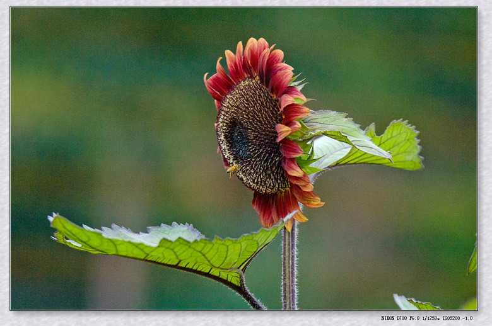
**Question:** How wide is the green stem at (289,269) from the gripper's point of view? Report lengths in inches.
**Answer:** 0.4

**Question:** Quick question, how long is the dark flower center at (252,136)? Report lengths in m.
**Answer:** 0.098

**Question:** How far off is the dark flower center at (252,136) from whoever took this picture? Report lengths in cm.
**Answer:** 65.2

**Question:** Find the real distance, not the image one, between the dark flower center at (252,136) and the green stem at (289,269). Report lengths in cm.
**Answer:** 11.5

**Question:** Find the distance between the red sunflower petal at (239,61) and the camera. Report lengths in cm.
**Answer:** 66.2

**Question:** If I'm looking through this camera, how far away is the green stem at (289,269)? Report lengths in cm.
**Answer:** 63.3

